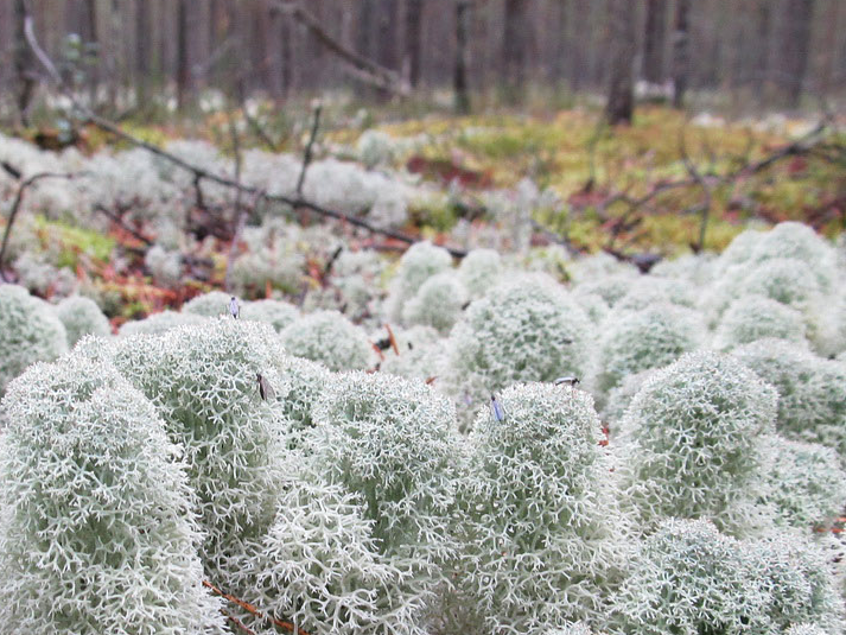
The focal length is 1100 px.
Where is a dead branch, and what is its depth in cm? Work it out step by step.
Position in the image: (241, 185)
Edge pixels: (84, 115), (413, 242)
Apparent size = √((413 − 84)² + (242 − 115)²) = 353 px
Physical size ≈ 23.4 cm
Depth = focal length × physical size / apparent size = 1100 × 23.4 / 353 = 72.9 cm
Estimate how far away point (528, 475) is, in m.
0.351
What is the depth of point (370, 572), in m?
0.324
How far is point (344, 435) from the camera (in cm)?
33.9
